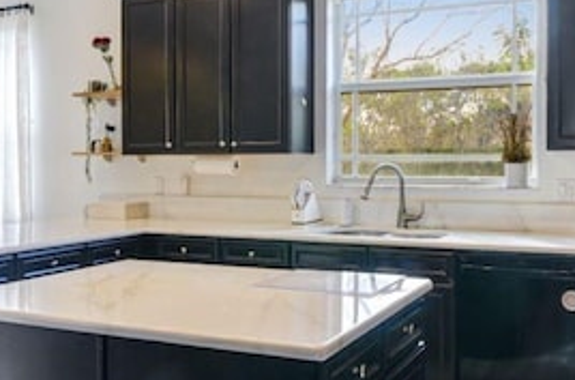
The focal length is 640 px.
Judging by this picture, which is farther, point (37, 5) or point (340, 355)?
point (37, 5)

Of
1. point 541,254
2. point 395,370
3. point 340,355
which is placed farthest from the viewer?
point 541,254

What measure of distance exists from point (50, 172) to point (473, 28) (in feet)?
11.3

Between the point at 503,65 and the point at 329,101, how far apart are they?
1.12m

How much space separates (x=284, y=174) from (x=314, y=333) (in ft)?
9.03

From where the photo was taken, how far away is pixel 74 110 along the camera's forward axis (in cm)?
511

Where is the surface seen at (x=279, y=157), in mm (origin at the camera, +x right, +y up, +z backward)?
(-33, 223, -4265)

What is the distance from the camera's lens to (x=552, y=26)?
9.74ft

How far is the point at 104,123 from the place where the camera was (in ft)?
16.3

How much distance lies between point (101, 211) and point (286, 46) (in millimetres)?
1721

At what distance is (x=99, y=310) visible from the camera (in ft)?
6.07

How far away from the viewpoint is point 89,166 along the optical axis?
5079 mm

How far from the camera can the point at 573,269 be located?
2768mm

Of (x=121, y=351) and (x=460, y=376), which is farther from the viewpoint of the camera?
(x=460, y=376)

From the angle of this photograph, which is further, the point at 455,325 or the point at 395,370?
the point at 455,325

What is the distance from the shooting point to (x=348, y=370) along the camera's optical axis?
159 centimetres

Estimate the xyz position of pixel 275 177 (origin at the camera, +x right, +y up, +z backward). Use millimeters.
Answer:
(-60, 96, -4288)

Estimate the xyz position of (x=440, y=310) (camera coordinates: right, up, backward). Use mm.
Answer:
(753, -578, -3068)

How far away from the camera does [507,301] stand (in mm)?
2924

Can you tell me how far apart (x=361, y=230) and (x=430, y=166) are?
0.57 m

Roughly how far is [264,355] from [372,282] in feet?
2.26

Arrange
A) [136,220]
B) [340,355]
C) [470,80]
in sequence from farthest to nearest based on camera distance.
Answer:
1. [136,220]
2. [470,80]
3. [340,355]

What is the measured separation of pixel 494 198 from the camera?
3.47 metres
